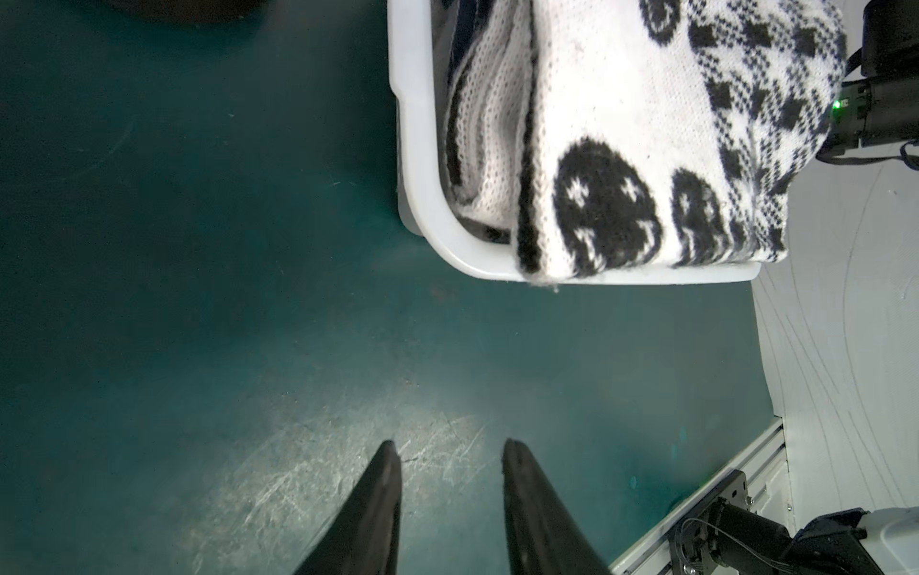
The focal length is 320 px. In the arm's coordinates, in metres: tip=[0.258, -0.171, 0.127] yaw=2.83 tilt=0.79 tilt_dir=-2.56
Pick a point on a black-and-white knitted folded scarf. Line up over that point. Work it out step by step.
Black-and-white knitted folded scarf: at (611, 125)
Going straight down, the gripper lands at: (353, 393)
Error right in the picture: about 0.075 m
Error up in the picture: about 0.119 m
Picture right, in the arm's axes = (cos(yaw), sin(yaw)) = (cos(2.83), sin(2.83)) = (-0.952, 0.307)
Picture up, in the arm's axes = (-sin(yaw), cos(yaw)) = (-0.307, -0.952)
Move = error right * picture right + error up * picture up = 0.075 * (-0.952, 0.307) + 0.119 * (-0.307, -0.952) = (-0.108, -0.090) m
Goal = tip + move = (0.258, -0.171) + (-0.108, -0.090) = (0.150, -0.261) m
Distance to move = sqrt((-0.108)^2 + (-0.090)^2) = 0.141 m
Already lined up (within 0.02 m)? 0.141 >= 0.02, so no
